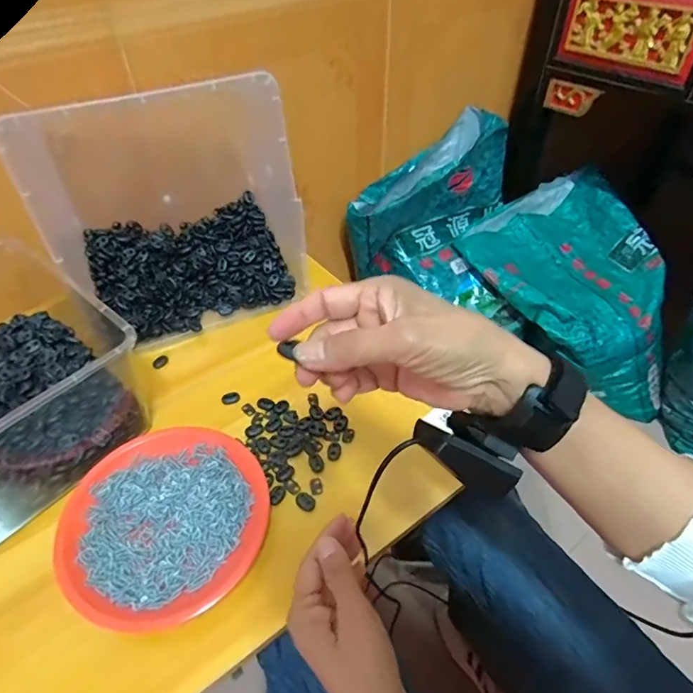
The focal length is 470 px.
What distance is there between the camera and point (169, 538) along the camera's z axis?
1.447 ft

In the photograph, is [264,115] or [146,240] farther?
[146,240]

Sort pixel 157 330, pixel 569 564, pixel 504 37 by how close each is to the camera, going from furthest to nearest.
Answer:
pixel 504 37, pixel 157 330, pixel 569 564

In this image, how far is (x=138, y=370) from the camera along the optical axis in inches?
23.55

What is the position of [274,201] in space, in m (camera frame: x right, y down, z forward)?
(-0.104, -0.207, 0.669)

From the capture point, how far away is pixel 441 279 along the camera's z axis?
1.082m

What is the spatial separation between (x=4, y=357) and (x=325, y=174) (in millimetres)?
611

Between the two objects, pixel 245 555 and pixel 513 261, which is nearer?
pixel 245 555

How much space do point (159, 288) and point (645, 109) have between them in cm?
92.6

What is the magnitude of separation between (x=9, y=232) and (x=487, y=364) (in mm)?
646

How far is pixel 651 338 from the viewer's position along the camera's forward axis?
41.19 inches

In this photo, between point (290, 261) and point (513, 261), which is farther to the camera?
point (513, 261)

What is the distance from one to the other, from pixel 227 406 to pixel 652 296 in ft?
3.015

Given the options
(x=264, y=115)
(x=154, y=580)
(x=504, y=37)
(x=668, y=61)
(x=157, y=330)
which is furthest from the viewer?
(x=504, y=37)

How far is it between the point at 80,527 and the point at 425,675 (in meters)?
0.645

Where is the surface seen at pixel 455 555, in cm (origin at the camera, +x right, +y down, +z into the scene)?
(12.3, 23.6, 53.2)

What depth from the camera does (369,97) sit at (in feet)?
2.775

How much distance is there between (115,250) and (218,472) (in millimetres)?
360

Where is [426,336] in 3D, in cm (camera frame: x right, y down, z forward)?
(4.1, -0.5, 24.2)

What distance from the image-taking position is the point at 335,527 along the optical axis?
353 millimetres

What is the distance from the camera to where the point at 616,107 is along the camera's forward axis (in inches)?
36.93

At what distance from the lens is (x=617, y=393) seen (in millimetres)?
1073

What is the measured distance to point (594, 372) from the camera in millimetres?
1027
